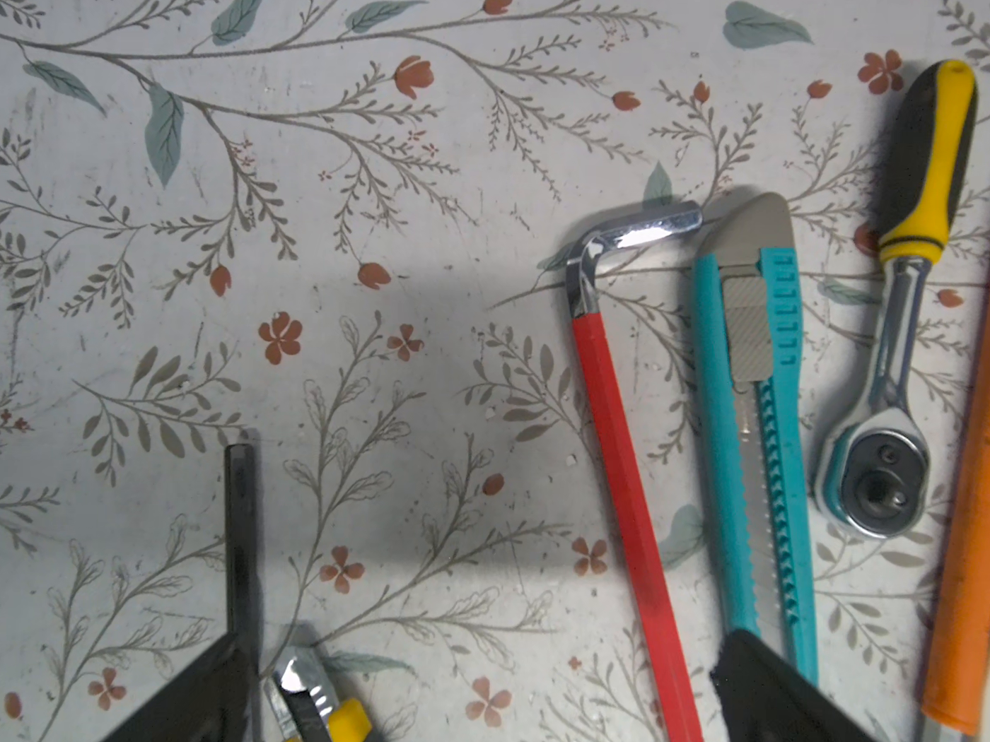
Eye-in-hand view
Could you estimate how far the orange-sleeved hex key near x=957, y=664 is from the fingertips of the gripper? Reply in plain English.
The distance separating the orange-sleeved hex key near x=957, y=664 from the fingertips is 15.1 centimetres.
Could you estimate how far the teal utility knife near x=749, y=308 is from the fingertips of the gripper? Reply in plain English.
The distance separating the teal utility knife from the fingertips is 12.6 centimetres.
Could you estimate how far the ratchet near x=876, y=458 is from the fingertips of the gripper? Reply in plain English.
The distance separating the ratchet near x=876, y=458 from the fingertips is 13.3 centimetres.
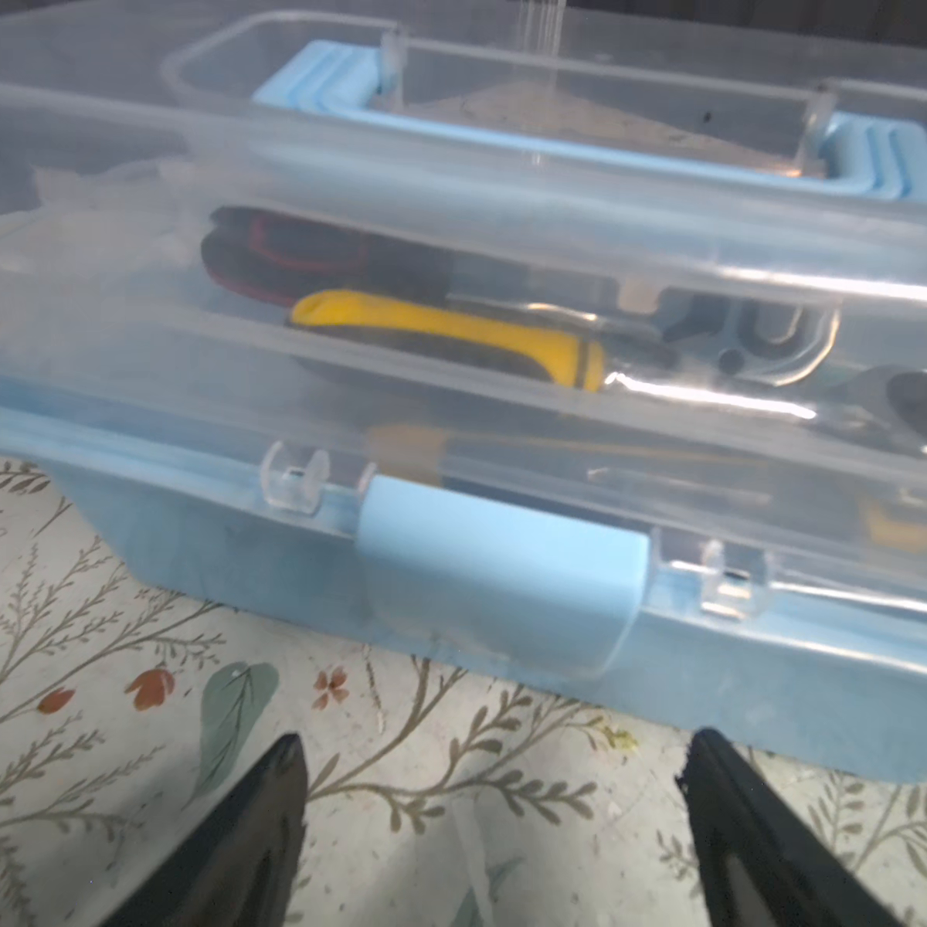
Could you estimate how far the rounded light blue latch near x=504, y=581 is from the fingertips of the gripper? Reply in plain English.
The distance separating the rounded light blue latch near x=504, y=581 from the fingertips is 3.4 centimetres.
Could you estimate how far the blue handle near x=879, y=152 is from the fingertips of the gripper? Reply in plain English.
The distance separating the blue handle near x=879, y=152 from the fingertips is 12.2 centimetres.
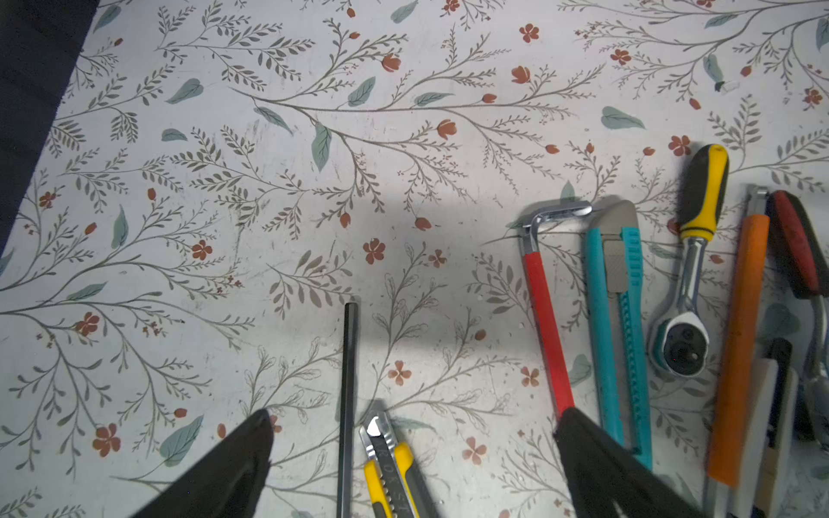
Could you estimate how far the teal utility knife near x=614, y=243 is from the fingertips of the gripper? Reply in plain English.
The distance separating the teal utility knife from the fingertips is 16.9 centimetres.
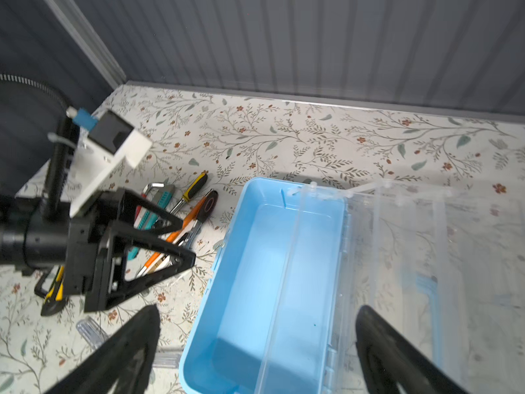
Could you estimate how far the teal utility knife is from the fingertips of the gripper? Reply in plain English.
The distance separating the teal utility knife from the fingertips is 41.3 centimetres.
